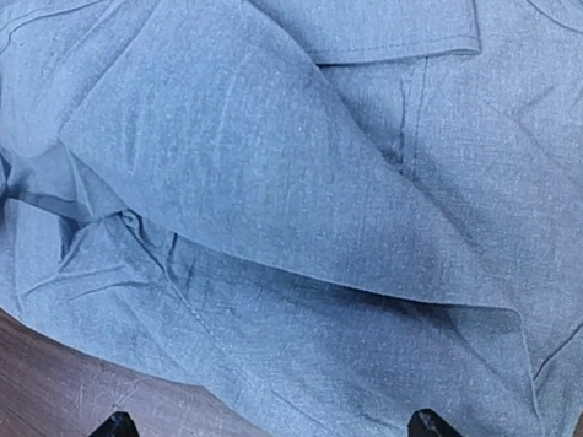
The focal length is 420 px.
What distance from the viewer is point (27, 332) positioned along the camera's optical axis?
0.213 m

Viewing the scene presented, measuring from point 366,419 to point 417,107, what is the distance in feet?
0.390

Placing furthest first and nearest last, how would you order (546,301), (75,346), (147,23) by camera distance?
1. (75,346)
2. (147,23)
3. (546,301)

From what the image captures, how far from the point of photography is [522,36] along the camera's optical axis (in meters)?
0.148

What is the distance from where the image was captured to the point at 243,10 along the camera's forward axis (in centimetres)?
16.3

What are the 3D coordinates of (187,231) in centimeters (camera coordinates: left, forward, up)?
(4.2, 16.3, -0.5)

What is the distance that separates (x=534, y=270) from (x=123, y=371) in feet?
0.635

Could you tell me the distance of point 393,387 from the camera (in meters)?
0.132

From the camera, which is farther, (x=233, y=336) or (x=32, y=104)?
(x=32, y=104)

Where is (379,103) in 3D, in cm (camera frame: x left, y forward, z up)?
(-3.7, 16.4, 4.7)

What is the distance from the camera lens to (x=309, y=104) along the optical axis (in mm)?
146

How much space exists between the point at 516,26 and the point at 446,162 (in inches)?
2.82

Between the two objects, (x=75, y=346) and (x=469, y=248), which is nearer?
(x=469, y=248)

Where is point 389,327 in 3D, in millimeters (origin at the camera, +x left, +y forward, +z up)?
(-35, 141, -38)

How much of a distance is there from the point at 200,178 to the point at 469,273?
0.103 m

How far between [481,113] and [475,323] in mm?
80

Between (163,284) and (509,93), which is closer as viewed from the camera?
(509,93)

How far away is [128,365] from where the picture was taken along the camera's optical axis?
7.26 inches

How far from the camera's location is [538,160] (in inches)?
5.58

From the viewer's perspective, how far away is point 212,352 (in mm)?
158

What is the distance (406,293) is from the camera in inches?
5.38

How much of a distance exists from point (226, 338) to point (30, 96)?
17.4cm

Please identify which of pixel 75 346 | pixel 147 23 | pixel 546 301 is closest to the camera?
pixel 546 301
